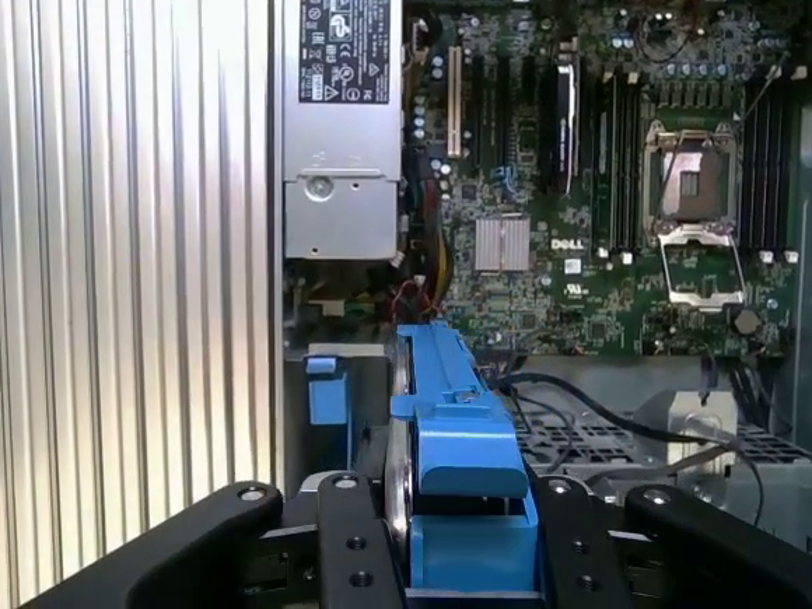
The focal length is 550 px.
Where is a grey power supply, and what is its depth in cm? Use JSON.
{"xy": [342, 107], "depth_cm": 30.5}
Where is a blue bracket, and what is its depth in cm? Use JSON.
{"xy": [461, 457], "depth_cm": 9.2}
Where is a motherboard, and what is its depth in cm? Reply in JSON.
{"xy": [604, 191], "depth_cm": 44.9}
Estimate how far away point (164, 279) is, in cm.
47.5
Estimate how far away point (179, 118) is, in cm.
47.0
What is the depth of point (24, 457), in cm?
48.5
